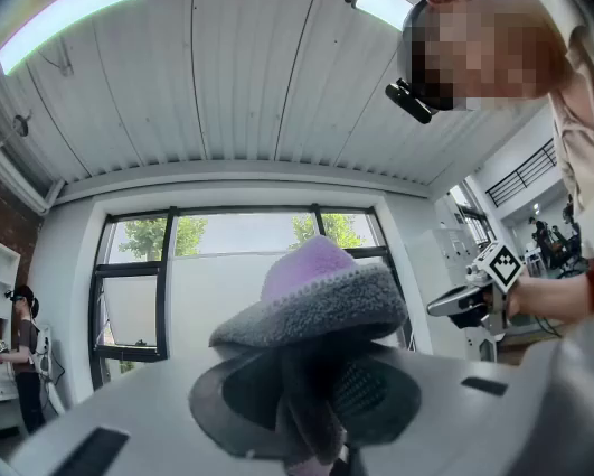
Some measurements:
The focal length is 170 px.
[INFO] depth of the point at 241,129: 138 centimetres.
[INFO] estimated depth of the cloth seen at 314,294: 8 centimetres.
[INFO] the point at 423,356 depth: 6 centimetres.
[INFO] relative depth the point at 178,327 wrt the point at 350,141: -41 centimetres.
